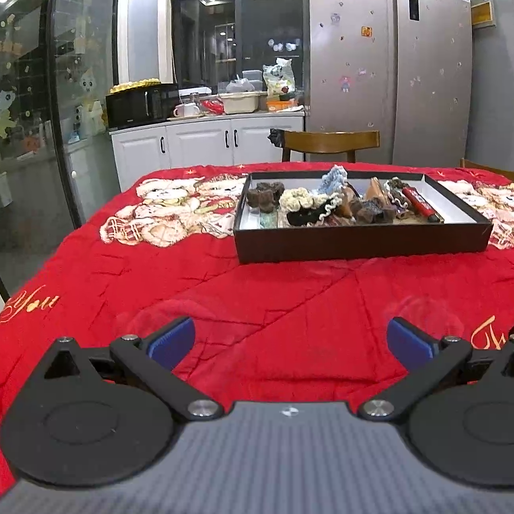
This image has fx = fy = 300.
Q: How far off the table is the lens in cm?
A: 18.0 cm.
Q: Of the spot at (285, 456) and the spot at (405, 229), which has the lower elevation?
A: The spot at (405, 229).
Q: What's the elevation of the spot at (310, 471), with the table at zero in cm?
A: 12.5 cm.
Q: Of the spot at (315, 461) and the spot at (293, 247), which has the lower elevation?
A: The spot at (293, 247).
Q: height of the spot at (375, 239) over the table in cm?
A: 2.2 cm.
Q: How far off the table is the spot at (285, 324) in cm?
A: 0.0 cm.
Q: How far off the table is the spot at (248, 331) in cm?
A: 0.0 cm.
